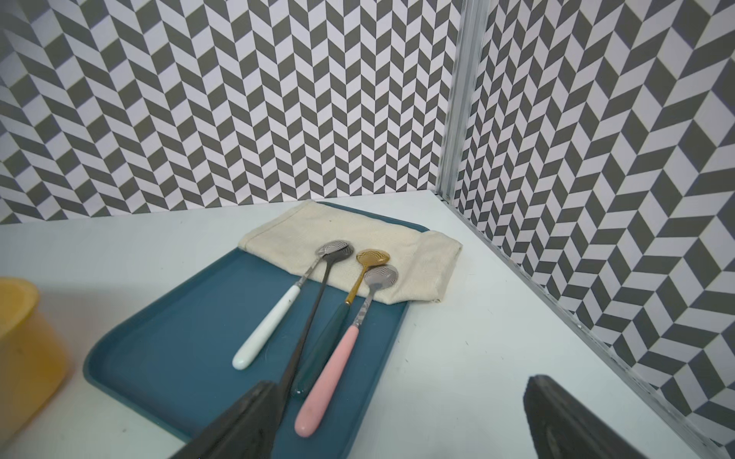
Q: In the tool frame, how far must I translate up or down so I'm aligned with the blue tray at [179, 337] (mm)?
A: 93 millimeters down.
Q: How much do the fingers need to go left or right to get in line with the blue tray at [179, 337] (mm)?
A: 183 millimeters to the left.
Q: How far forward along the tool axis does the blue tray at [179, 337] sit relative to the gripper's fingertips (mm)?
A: ~106 millimeters.
